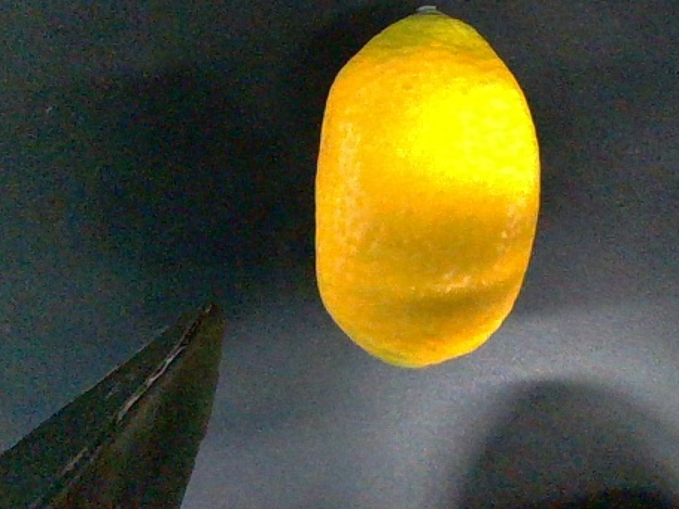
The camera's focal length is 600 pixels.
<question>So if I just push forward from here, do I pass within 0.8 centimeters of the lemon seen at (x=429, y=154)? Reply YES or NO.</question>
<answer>NO</answer>
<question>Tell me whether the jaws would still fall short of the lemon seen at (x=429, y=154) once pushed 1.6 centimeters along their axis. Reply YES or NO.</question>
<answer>YES</answer>
